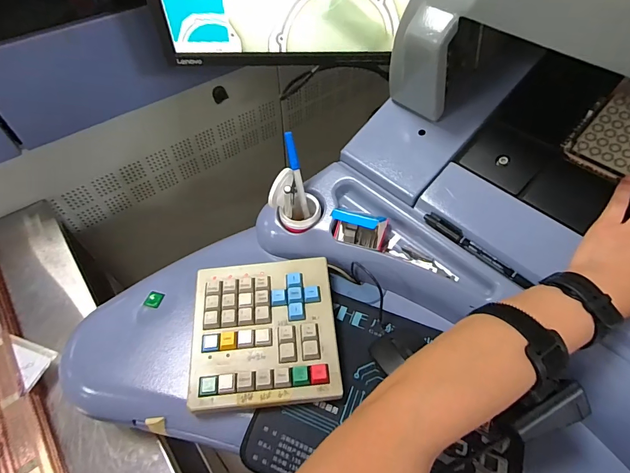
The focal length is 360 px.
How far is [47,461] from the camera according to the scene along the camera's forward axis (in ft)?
1.409

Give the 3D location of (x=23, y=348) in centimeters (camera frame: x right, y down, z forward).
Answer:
(-40.2, 15.4, 50.0)

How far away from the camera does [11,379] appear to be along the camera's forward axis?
1.557 ft

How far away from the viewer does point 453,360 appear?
10.05 inches

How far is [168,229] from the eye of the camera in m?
0.966

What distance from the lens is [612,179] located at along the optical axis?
382 millimetres

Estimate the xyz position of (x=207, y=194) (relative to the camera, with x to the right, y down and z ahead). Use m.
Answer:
(-0.292, -0.114, 0.981)

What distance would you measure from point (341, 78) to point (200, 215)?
570mm

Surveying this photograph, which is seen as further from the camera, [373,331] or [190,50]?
[190,50]

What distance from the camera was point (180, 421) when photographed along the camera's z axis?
1.287 ft

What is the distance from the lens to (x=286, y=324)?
39.9 centimetres

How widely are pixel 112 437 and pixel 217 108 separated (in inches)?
25.80

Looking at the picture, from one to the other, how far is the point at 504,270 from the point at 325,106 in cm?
79.4

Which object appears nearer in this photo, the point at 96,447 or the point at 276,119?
the point at 96,447

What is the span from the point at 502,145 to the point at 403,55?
167 millimetres

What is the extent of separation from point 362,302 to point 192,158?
2.029ft

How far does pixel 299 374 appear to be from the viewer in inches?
14.52

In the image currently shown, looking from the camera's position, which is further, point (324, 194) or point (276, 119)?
point (276, 119)

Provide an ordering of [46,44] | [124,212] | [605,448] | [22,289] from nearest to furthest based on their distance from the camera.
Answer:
[605,448]
[46,44]
[22,289]
[124,212]

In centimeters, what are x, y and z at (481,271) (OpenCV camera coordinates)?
(18.3, 3.9, 39.7)

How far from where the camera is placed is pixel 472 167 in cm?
43.9

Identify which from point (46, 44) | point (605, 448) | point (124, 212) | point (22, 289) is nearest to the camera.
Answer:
point (605, 448)

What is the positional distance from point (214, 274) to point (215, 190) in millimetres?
597
